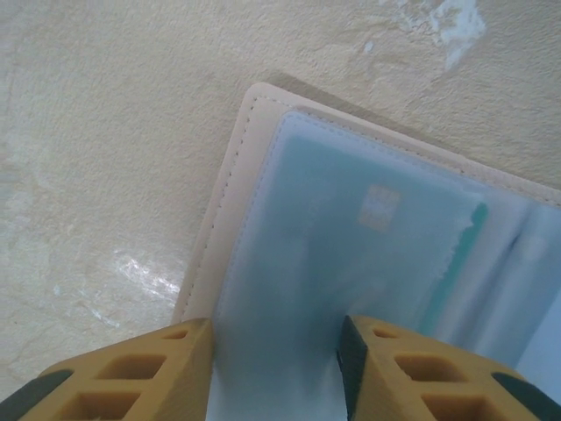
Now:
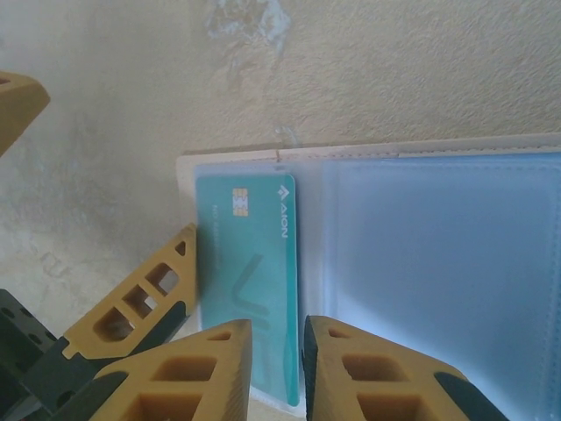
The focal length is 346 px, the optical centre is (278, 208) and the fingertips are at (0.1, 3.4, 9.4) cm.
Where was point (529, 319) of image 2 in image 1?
out of view
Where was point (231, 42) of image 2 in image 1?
[374, 15]
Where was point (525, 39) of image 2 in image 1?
out of view
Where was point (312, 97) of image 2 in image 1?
[484, 142]
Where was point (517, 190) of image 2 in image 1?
out of view
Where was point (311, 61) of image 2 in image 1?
[498, 96]
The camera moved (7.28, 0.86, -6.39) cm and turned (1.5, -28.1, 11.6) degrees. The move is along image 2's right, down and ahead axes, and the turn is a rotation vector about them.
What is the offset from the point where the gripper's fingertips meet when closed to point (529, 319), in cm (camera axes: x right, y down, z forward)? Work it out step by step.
In image 1: out of view, so can't triangulate
Estimated depth ≈ 8.8 cm
Right of the camera ≈ 6.5 cm
Down from the camera ≈ 2.9 cm
From the fingertips = (right, down, depth) − fingertips = (6.5, 2.9, 8.8) − (0.1, 3.4, 9.4) = (6.4, -0.5, -0.6) cm
Would the fingertips close on that exact spot? no
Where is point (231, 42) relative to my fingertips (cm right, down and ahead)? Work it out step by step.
In image 1: (374, 15)
Lens distortion: small
With the camera's turn undone = (374, 15) rotated by (-1.5, 28.1, -11.6) degrees = (542, -64)
Shift in x = 542 − 231 = 311 px
Pixels from centre = 542 − 278 = 264 px
Depth = (focal length × move right − pixels from centre × move ahead) ÷ shift = (346 × 7.28 − 264 × (-6.39)) ÷ 311 = (2518.88 − (-1686.96)) ÷ 311 = 4205.84 ÷ 311 = 13.5 cm
Right of the camera = (x − centre x) × depth ÷ focal length = (231 − 278) × 13.5 ÷ 346 = -1.8 cm
Down from the camera = (y − centre y) × depth ÷ focal length = (42 − 208) × 13.5 ÷ 346 = -6.5 cm
From the fingertips = (right, down, depth) − fingertips = (-1.8, -6.5, 13.5) − (0.1, 3.4, 9.4) = (-1.9, -9.9, 4.1) cm
Would the fingertips close on that exact spot? no
